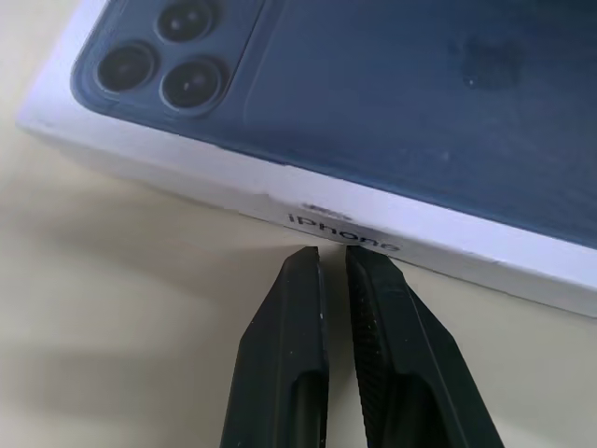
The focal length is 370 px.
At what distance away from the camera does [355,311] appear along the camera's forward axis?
7.9cm

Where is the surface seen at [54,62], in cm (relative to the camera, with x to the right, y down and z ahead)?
(-6.3, -4.2, 9.3)

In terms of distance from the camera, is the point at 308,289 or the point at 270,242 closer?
the point at 308,289

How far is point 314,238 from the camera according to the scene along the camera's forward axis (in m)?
0.097

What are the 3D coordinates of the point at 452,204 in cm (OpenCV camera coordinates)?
(3.3, -0.5, 7.9)

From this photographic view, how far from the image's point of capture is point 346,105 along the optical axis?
8.6 cm

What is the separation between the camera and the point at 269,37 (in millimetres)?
92

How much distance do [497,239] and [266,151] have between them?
0.174 feet

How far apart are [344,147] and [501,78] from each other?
0.136 feet

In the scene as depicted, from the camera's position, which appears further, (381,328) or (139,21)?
(139,21)

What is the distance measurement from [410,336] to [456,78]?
6.2 cm

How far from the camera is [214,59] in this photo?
91mm

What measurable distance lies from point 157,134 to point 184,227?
27 mm

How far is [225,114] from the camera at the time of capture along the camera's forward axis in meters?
0.087

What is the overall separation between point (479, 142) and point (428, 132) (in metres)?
0.012

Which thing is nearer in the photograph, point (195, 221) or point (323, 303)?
point (323, 303)

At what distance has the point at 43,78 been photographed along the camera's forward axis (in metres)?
0.092

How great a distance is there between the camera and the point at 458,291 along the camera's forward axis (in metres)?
0.091

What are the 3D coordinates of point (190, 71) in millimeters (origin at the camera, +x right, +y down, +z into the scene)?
(-27, -38, 91)

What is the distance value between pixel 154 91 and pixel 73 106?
0.066 ft

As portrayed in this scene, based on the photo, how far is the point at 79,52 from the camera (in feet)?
0.306
